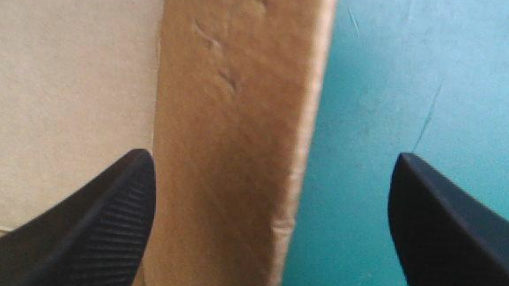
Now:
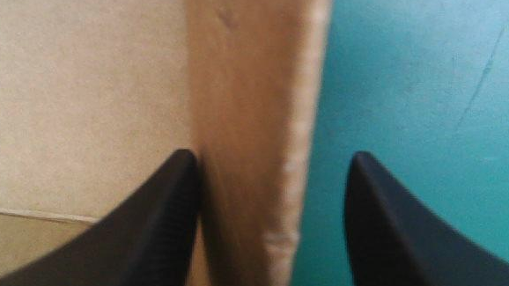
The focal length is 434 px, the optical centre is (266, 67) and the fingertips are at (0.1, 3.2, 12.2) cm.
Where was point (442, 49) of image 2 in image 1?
[393, 101]
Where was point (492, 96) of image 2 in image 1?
[432, 141]
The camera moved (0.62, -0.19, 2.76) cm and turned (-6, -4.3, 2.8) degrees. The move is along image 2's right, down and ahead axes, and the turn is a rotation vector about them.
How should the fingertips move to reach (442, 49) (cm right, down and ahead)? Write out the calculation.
Same point in image 1: (393, 101)
Lens distortion: small, but the point shifts too little to triangulate reliably
Depth by eye: about 15.2 cm
Right of the camera = (x - centre x) * depth / focal length = (442 - 266) * 15.2 / 434 = 6.2 cm
Down from the camera = (y - centre y) * depth / focal length = (49 - 67) * 15.2 / 434 = -0.6 cm
From the fingertips = (right, down, depth) - fingertips = (6.2, -0.6, 15.2) - (0.1, 3.2, 12.2) = (6.1, -3.8, 3.0) cm
Between the fingers? no
